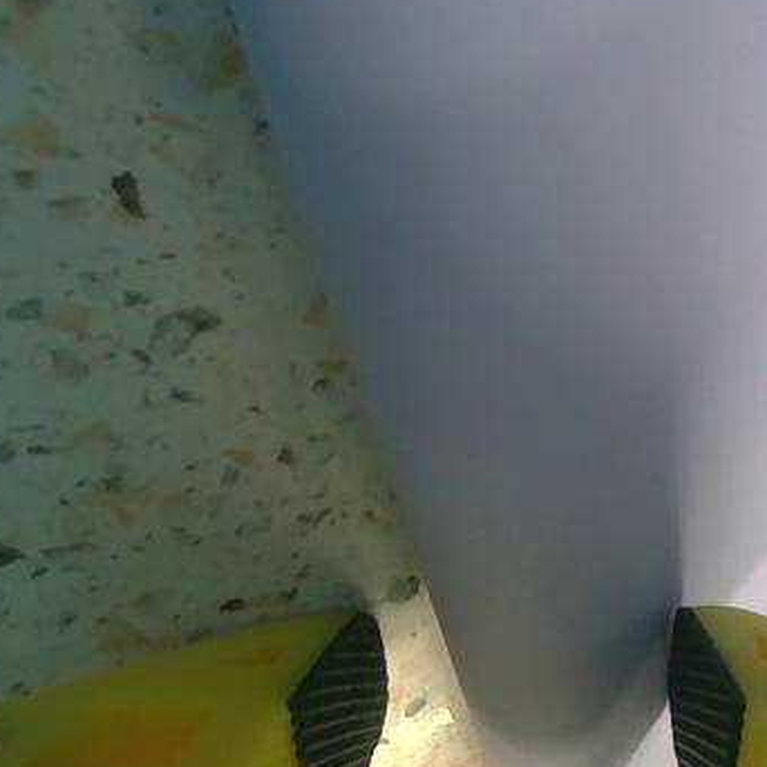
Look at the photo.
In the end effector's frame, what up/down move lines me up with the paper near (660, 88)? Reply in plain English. Move the gripper 0.056 m up.
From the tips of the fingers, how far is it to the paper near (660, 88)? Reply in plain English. I estimate 0.059 m.
